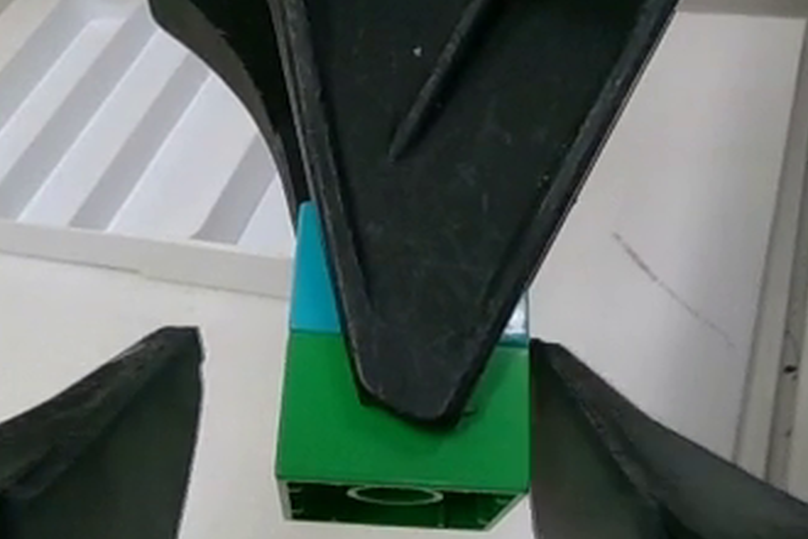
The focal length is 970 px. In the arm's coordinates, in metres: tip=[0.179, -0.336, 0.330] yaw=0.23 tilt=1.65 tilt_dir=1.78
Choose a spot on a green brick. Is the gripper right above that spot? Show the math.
Green brick: at (353, 464)
Where the gripper would land: (355, 361)
Gap right in the picture: about 0.005 m
Gap up in the picture: about -0.029 m
Picture right, in the arm's axes = (cos(yaw), sin(yaw)) = (cos(0.23), sin(0.23)) = (0.974, 0.228)
Picture up, in the arm's axes = (-sin(yaw), cos(yaw)) = (-0.228, 0.974)
Move = gap right * picture right + gap up * picture up = 0.005 * (0.974, 0.228) + (-0.029) * (-0.228, 0.974) = (0.011, -0.027) m
Goal = tip + move = (0.179, -0.336) + (0.011, -0.027) = (0.190, -0.363) m
Distance to move = sqrt(0.011^2 + (-0.027)^2) = 0.029 m
Lined up (within 0.02 m)? 0.029 >= 0.02, so no
